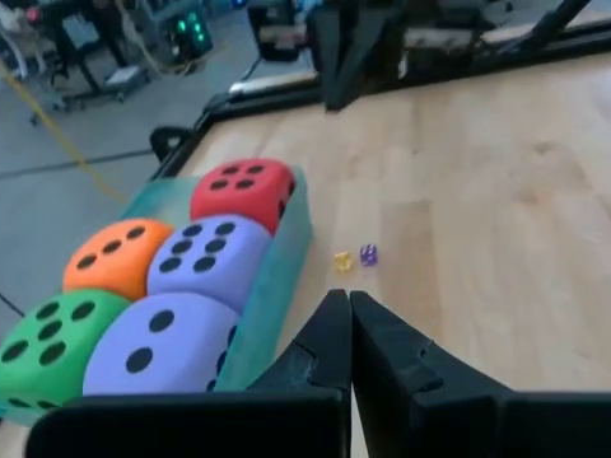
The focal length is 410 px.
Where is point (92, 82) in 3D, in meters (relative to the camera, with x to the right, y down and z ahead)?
(-2.121, -1.461, 4.112)

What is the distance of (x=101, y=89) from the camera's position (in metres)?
4.029

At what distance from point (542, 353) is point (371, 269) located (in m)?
0.143

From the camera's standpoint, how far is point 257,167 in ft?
1.228

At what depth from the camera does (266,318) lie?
29.7 centimetres

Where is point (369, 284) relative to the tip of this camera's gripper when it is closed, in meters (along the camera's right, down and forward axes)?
(0.042, 0.026, 0.233)

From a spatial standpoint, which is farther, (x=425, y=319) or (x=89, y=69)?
(x=89, y=69)

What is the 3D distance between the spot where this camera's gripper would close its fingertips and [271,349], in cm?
21.2

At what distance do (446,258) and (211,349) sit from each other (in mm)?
205

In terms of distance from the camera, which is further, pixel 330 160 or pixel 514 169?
pixel 330 160

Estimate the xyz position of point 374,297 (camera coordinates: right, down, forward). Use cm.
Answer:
(5.6, 5.5, 33.2)

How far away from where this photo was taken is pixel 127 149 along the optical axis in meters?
2.987

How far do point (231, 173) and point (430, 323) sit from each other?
0.709 feet

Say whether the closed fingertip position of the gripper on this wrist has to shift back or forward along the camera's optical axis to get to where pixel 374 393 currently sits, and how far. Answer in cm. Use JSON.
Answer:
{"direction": "back", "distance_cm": 3.0}

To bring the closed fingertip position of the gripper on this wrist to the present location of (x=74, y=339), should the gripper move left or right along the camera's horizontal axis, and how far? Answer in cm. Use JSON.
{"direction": "left", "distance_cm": 15.9}

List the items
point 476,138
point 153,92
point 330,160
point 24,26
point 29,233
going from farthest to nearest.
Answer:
point 24,26 → point 153,92 → point 29,233 → point 330,160 → point 476,138

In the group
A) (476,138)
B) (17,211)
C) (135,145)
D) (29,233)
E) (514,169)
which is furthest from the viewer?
(135,145)

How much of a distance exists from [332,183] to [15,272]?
7.305 feet

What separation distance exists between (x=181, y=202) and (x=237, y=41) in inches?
183.46

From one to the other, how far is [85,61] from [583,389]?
510.5cm

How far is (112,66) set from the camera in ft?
14.709

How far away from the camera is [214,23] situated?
522.1 centimetres

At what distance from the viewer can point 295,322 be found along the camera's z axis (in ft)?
1.085

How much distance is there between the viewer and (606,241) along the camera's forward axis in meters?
0.312

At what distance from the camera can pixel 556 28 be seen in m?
0.546

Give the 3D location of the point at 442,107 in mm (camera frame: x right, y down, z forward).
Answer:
(182, -161, 545)

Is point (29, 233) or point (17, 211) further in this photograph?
point (17, 211)
